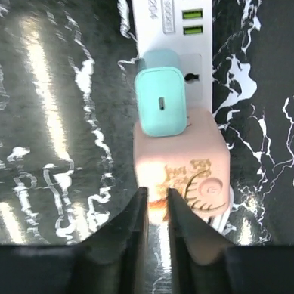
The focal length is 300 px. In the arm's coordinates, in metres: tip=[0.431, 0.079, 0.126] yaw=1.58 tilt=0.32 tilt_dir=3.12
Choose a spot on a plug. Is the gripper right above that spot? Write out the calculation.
Plug: at (180, 160)
Where the gripper would land: (156, 165)
Gap right in the picture ≈ 0.014 m
Gap up in the picture ≈ 0.002 m
Picture right, in the arm's axes = (cos(yaw), sin(yaw)) = (cos(1.58), sin(1.58)) = (-0.009, 1.000)
Picture up, in the arm's axes = (-sin(yaw), cos(yaw)) = (-1.000, -0.009)
Move = gap right · picture right + gap up · picture up = 0.014 · (-0.009, 1.000) + 0.002 · (-1.000, -0.009) = (-0.002, 0.014) m
Target = tip + move = (0.431, 0.079) + (-0.002, 0.014) = (0.429, 0.093) m
Distance to move = √((-0.002)² + 0.014²) = 0.014 m
Lined up (within 0.02 m)? 0.014 < 0.02, so yes
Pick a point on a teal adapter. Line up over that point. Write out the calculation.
Teal adapter: at (161, 103)
Where the gripper would land: (156, 165)
Gap right in the picture ≈ 0.003 m
Gap up in the picture ≈ 0.030 m
Picture right, in the arm's axes = (cos(yaw), sin(yaw)) = (cos(1.58), sin(1.58)) = (-0.009, 1.000)
Picture up, in the arm's axes = (-sin(yaw), cos(yaw)) = (-1.000, -0.009)
Move = gap right · picture right + gap up · picture up = 0.003 · (-0.009, 1.000) + 0.030 · (-1.000, -0.009) = (-0.030, 0.003) m
Target = tip + move = (0.431, 0.079) + (-0.030, 0.003) = (0.401, 0.082) m
Distance to move = √((-0.030)² + 0.003²) = 0.030 m
Lined up before moving (within 0.02 m)? 0.030 ≥ 0.02, so no
